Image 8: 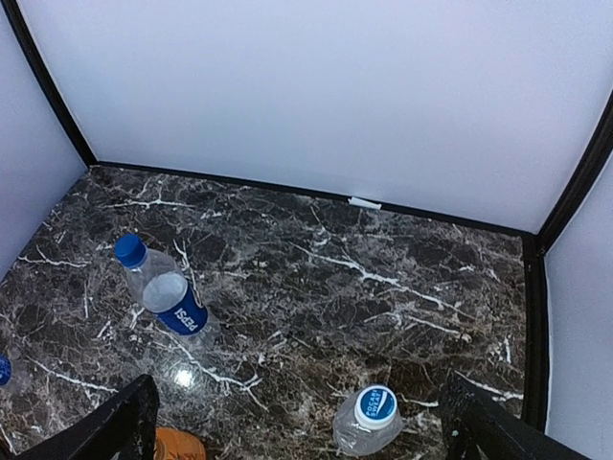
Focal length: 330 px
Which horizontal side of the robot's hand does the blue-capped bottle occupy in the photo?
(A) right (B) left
(B) left

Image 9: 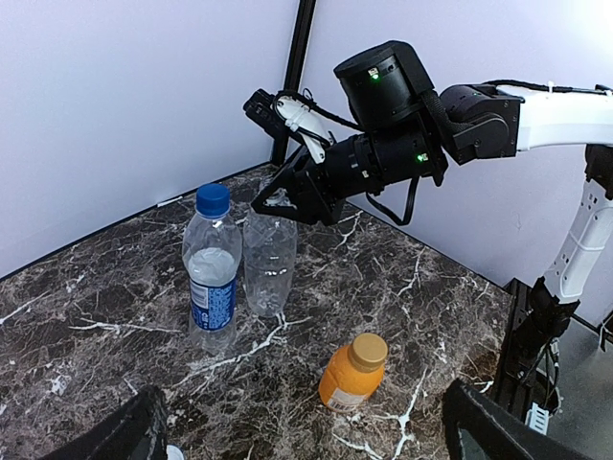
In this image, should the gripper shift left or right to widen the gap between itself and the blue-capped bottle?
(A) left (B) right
(B) right

